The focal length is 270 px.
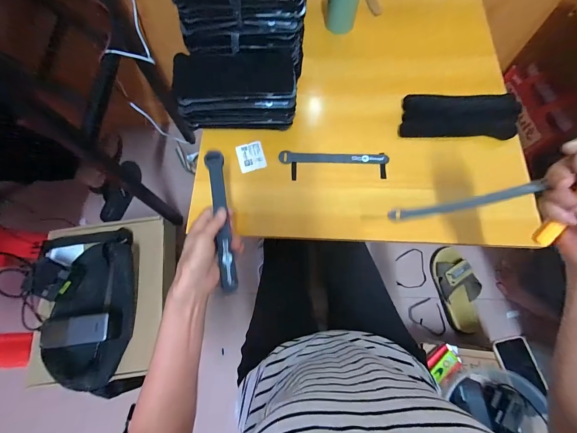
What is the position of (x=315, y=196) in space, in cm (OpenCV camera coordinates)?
(4.9, -3.7, 48.5)

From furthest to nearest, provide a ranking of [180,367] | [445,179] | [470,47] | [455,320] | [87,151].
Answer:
[87,151] → [455,320] → [470,47] → [445,179] → [180,367]

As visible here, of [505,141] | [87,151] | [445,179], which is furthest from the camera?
[87,151]

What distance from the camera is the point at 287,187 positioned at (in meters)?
0.491

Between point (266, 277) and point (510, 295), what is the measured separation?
2.714 ft

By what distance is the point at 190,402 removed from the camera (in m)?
0.313

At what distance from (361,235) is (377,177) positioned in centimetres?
11.2

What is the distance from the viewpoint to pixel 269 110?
474 millimetres

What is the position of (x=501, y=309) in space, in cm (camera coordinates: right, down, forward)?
(69.3, 30.2, 89.4)

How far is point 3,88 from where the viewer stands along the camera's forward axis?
2.305ft

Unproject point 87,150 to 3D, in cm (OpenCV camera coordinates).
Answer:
(-76.2, -25.0, 98.9)

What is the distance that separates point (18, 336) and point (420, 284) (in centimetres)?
126.8

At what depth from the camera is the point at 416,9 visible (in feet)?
1.934

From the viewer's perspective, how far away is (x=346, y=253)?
0.575 meters

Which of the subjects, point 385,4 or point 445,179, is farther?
point 385,4

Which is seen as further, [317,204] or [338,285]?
[338,285]

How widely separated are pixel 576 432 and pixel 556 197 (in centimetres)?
23.5

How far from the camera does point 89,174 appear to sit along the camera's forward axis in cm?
99.2

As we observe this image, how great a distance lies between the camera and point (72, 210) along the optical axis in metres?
0.961

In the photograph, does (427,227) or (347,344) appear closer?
(347,344)

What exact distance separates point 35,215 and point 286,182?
884 mm

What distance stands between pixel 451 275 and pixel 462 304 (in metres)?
0.092

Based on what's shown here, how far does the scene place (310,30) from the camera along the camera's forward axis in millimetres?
639
